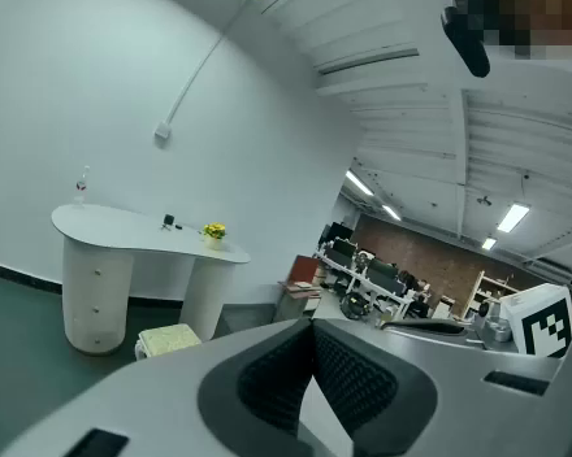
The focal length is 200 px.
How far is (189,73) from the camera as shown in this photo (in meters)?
1.059

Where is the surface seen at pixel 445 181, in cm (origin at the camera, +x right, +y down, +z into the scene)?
(231.6, -69.5, 224.2)

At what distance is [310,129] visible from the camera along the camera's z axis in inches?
71.56

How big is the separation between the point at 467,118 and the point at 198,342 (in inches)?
94.96

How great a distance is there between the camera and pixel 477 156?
1504mm

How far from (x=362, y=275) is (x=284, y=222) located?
2693 mm

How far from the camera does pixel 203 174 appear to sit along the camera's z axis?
1391 millimetres

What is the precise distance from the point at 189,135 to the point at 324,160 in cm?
139.8

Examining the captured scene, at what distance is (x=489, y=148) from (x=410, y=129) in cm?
92.7

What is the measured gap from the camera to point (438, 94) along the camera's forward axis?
114.5cm

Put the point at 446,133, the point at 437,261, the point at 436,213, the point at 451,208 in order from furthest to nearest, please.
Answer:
the point at 437,261 > the point at 436,213 > the point at 451,208 > the point at 446,133

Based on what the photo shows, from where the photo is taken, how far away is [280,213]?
195.0 cm

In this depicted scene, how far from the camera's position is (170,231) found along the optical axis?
1190 millimetres

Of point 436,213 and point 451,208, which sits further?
point 436,213

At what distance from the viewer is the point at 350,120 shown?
2113mm

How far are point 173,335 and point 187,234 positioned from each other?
0.680m

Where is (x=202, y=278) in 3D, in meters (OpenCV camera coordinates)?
(-0.545, 0.323, 1.227)

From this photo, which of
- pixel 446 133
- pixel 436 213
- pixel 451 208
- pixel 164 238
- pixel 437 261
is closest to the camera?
pixel 164 238

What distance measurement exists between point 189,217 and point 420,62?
6.828 ft

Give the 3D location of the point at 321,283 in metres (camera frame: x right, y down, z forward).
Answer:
(0.861, 1.379, 4.682)

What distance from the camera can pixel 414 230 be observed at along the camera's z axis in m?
5.038

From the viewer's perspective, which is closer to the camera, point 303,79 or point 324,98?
point 303,79

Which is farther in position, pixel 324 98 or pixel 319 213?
pixel 319 213
